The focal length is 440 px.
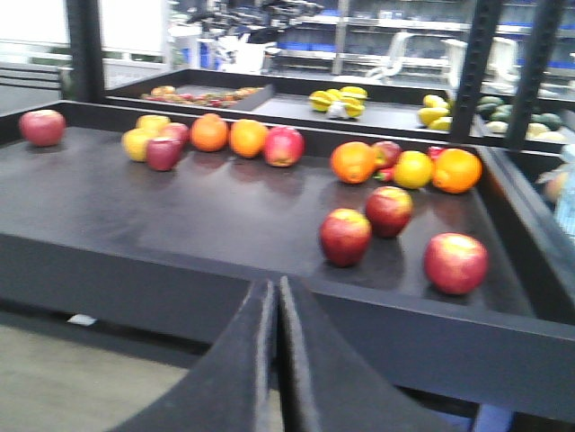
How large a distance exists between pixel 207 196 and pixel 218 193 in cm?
2.7

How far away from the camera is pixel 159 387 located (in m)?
0.688

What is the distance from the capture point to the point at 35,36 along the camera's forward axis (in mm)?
2105

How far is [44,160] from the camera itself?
3.326 feet

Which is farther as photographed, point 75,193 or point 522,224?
point 75,193

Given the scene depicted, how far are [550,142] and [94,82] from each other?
48.94 inches

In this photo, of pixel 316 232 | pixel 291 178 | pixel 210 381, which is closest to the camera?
pixel 210 381

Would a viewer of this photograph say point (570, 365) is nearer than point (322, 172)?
Yes

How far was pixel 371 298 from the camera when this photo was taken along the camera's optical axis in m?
0.468

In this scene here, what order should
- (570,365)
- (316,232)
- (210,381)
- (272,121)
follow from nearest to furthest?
(210,381)
(570,365)
(316,232)
(272,121)

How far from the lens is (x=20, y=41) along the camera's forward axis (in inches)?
84.33

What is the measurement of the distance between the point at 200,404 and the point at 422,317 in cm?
42.5

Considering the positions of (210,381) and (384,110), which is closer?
(210,381)

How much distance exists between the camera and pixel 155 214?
0.785 metres

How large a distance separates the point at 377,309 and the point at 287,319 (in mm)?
386

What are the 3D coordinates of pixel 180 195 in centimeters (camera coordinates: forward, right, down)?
(87.2, -18.9, -0.5)

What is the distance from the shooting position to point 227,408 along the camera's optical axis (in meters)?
0.067

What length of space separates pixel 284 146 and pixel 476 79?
468mm

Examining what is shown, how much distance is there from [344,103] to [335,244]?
3.365ft

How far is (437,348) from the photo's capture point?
1.510ft

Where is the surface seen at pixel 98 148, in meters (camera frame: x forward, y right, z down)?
(1.121, -0.447, -0.123)

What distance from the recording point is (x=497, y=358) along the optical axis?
1.468 feet

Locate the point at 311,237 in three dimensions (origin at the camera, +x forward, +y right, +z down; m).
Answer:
(0.741, 0.058, 0.065)
